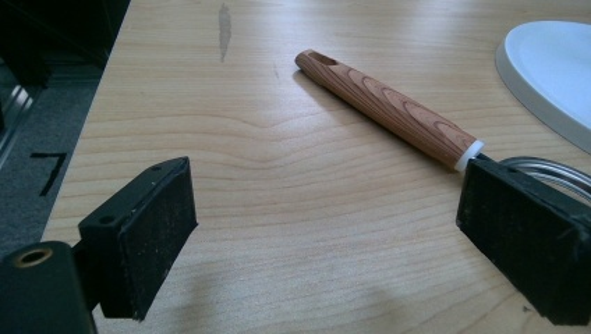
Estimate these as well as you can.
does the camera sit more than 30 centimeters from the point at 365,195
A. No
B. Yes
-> A.
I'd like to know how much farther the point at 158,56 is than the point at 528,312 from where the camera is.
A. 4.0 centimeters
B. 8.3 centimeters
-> B.
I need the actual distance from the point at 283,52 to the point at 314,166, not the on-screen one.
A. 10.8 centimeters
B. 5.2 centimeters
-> A.
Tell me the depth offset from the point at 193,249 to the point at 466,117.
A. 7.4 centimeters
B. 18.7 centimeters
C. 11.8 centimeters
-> A.
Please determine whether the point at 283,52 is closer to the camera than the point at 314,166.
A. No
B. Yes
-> A.
